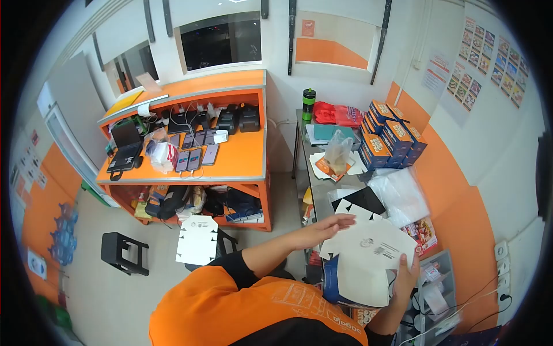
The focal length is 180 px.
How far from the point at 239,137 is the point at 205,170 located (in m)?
0.311

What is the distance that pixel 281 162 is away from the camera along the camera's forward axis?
1.844 m

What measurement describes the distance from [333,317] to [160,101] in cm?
129.7

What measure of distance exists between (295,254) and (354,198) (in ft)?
5.435

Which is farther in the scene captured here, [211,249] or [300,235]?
[211,249]

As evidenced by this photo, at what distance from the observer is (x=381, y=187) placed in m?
0.828

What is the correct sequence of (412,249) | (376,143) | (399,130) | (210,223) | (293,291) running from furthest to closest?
(210,223) → (376,143) → (399,130) → (412,249) → (293,291)

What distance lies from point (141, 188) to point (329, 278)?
1805 mm

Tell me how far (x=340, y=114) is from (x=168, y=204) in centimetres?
149.1

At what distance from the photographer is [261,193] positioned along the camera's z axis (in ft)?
3.362

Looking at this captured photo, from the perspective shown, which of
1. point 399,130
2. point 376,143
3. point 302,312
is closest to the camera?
point 302,312

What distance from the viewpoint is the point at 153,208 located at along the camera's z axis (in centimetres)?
126.2

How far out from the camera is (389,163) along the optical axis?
0.890 meters

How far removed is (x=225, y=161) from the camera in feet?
3.123

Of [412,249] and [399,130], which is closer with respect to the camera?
[412,249]

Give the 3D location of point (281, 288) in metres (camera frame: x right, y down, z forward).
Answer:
(0.004, 0.212, 0.285)

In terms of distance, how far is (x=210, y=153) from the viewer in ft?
3.227

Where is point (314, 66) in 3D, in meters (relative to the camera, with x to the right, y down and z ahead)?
(0.242, -0.760, 1.047)

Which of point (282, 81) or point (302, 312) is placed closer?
point (302, 312)

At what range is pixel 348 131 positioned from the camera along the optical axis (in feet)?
3.508

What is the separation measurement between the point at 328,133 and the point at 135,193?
5.865ft

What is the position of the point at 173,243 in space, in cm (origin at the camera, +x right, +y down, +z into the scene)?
(-96.1, 61.7, 130.3)

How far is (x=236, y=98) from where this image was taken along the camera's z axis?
1193 mm
